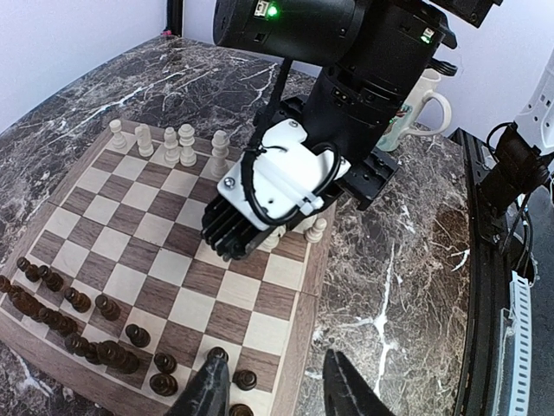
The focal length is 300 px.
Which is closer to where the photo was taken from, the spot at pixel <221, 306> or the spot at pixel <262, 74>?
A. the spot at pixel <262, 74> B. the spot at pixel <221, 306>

B. the spot at pixel <221, 306>

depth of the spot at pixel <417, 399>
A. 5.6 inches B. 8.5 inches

B. 8.5 inches

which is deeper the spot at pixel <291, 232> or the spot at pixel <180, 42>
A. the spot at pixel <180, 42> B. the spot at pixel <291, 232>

A. the spot at pixel <180, 42>

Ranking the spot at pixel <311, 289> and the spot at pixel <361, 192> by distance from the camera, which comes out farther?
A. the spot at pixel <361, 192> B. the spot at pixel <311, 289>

B. the spot at pixel <311, 289>

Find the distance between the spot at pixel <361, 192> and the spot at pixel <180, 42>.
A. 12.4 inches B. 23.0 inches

B. 23.0 inches

